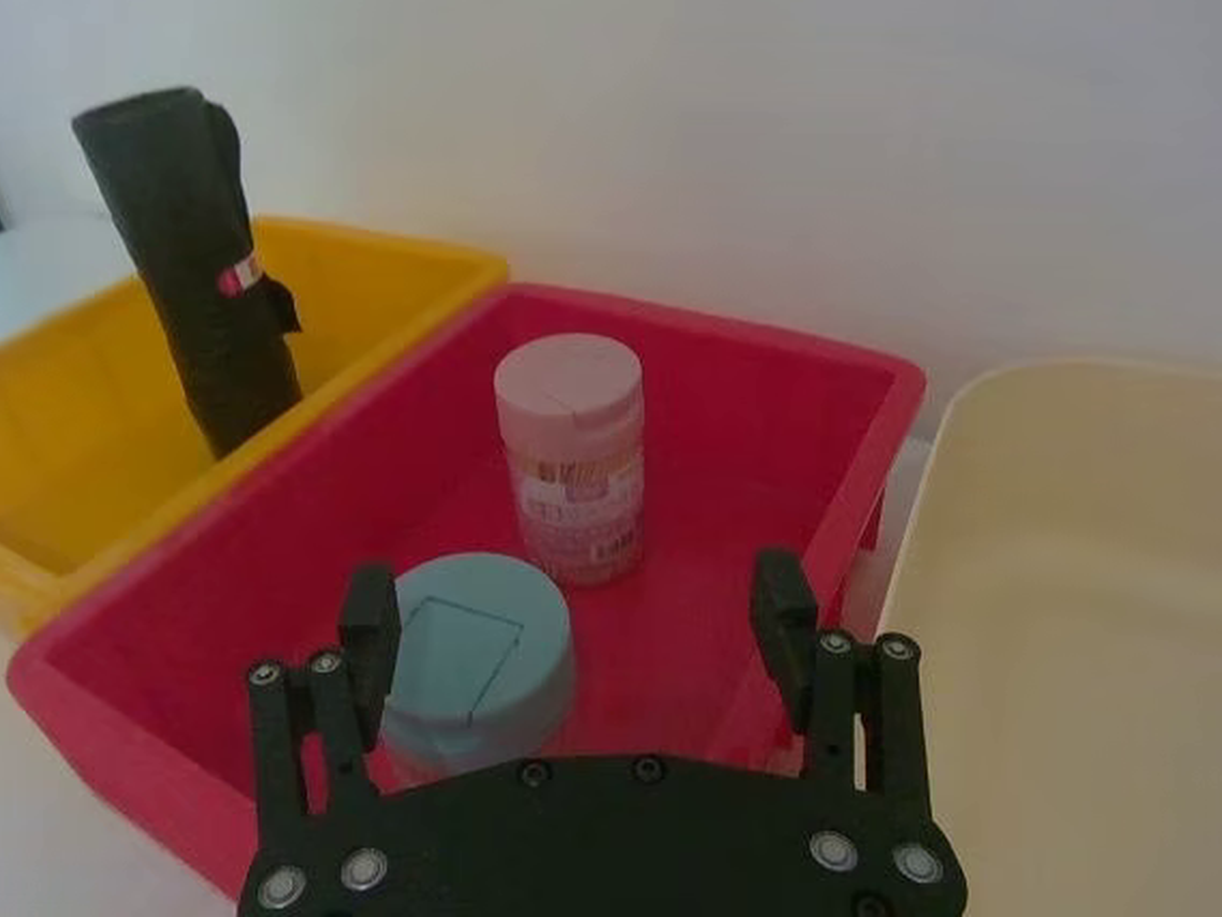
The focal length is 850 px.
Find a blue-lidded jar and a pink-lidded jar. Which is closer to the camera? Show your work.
Blue-lidded jar: pixel (479, 656), depth ≈ 18.4 cm
Pink-lidded jar: pixel (574, 449), depth ≈ 26.7 cm
Comparison: 18.4 < 26.7
Answer: blue-lidded jar
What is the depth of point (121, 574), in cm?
23.5
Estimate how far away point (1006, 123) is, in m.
0.296
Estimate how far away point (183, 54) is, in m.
0.505
